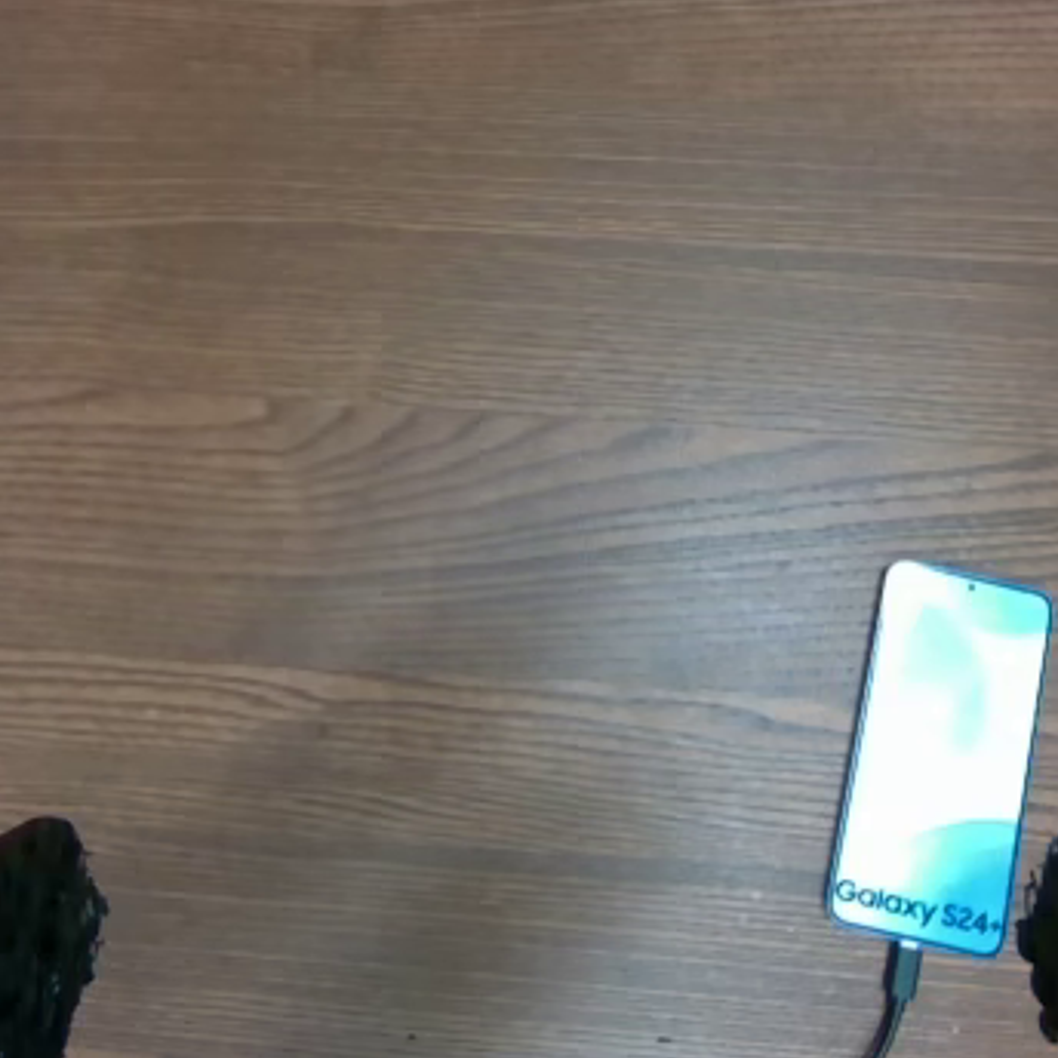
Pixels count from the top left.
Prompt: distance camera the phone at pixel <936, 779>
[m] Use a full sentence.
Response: The camera sees the phone at pixel <936, 779> at a depth of 0.429m.

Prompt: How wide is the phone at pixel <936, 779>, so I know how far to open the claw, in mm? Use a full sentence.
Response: For the phone at pixel <936, 779>, the width is 75mm.

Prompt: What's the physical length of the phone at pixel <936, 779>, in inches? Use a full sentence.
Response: The estimate for the length of the phone at pixel <936, 779> is 6.2in.

